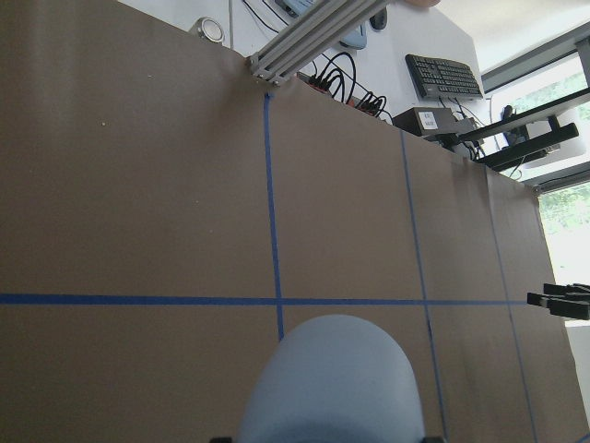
[INFO] the spot at column 306, row 353 camera range: 0.163 metres.
[INFO] depth reading for the spot at column 552, row 417: 1.158 metres.
[INFO] the spot at column 506, row 376 depth (from camera): 1.043 metres.
[INFO] real distance the spot at column 506, row 376 to the spot at column 552, row 417: 0.267 metres.
